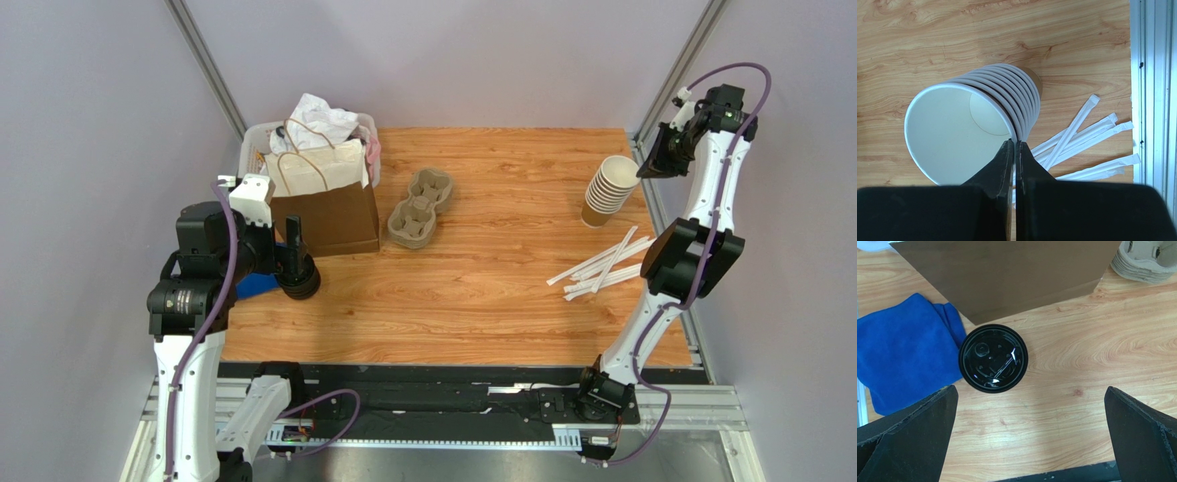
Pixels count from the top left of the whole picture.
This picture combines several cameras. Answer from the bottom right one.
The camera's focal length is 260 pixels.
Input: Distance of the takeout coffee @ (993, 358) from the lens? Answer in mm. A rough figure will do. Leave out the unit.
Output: 359
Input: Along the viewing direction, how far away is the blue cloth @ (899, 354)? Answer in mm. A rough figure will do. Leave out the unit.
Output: 417
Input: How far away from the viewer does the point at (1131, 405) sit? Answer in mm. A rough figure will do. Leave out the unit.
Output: 109
